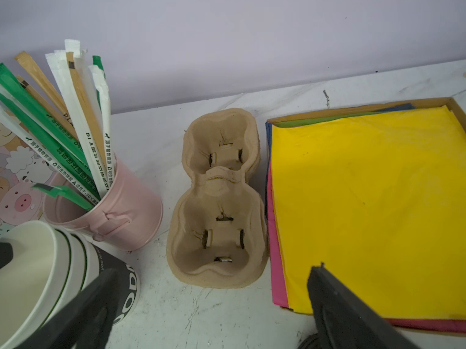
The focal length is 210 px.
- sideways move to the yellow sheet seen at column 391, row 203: 17.3 cm to the right
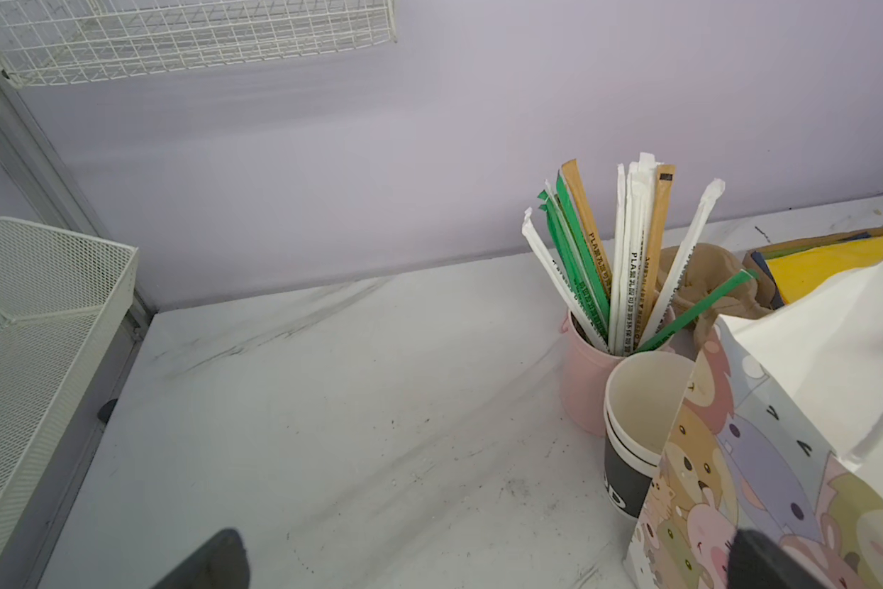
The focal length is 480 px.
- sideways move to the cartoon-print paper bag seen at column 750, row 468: 10.8 cm to the right
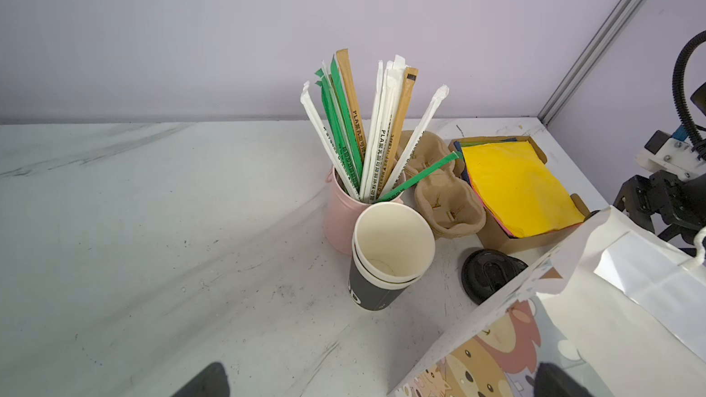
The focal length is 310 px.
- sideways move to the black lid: 15.6 cm to the right
